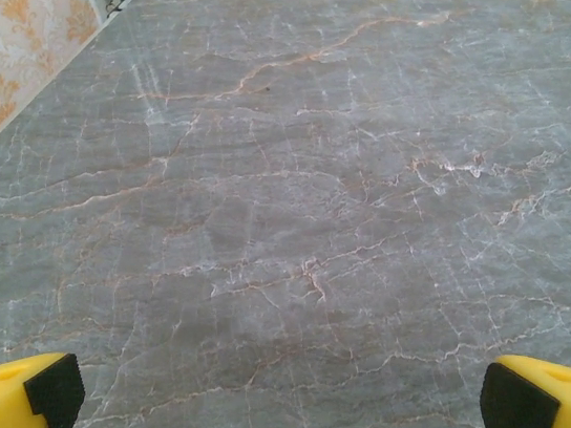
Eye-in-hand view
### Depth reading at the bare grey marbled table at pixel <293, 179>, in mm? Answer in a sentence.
I'd estimate 228 mm.

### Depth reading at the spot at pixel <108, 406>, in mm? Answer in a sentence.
I'd estimate 155 mm.

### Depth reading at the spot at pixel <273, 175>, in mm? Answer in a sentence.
I'd estimate 230 mm.

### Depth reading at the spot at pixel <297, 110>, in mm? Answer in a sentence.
I'd estimate 267 mm.

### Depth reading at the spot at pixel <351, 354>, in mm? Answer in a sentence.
I'd estimate 164 mm.

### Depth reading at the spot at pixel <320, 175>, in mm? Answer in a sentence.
I'd estimate 228 mm.

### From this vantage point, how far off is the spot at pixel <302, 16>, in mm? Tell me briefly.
350 mm, roughly.

